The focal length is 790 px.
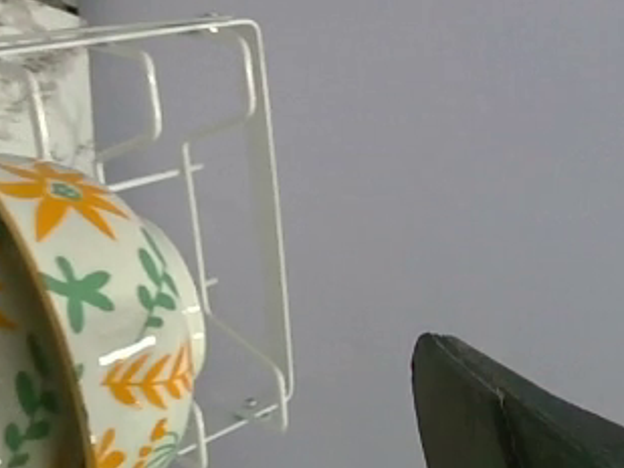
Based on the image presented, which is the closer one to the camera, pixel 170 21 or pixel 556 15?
pixel 556 15

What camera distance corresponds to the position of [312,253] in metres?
0.66

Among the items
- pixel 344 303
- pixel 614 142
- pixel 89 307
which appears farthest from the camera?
pixel 344 303

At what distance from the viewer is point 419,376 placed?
15.0 cm

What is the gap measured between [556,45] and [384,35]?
0.13 metres

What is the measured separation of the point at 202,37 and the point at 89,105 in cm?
11.2

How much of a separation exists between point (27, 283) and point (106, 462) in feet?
0.14

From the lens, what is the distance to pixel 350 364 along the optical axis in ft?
2.17

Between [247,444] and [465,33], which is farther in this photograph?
[247,444]

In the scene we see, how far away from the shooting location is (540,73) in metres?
0.62

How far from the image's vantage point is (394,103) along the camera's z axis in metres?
0.64

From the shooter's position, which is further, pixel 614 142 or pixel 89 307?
pixel 614 142

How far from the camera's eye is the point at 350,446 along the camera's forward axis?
2.190 feet

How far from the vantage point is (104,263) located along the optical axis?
17.2cm

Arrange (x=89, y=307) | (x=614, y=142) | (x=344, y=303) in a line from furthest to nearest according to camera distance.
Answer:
(x=344, y=303) > (x=614, y=142) > (x=89, y=307)

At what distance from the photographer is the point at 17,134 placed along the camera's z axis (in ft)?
1.67

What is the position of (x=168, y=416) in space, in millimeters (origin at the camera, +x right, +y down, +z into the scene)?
(-34, 43, 184)

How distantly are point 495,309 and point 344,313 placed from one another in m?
0.12

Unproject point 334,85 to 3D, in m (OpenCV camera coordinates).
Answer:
(0.016, -0.119, 0.645)

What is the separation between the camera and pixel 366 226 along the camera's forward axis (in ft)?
2.13

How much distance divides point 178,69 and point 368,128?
0.553 ft

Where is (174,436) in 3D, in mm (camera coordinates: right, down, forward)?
(-34, 49, 190)

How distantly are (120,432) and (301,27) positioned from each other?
1.721 feet
